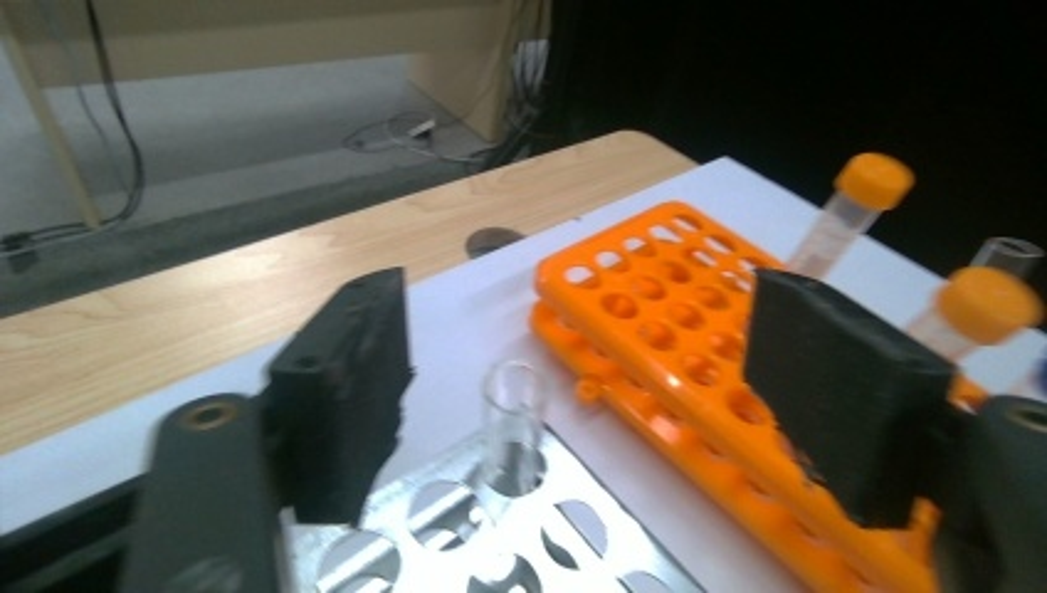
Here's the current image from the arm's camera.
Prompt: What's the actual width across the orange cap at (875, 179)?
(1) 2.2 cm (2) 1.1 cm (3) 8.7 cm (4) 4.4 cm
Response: (1)

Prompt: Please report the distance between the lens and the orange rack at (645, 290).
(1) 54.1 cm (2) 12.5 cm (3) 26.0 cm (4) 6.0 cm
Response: (3)

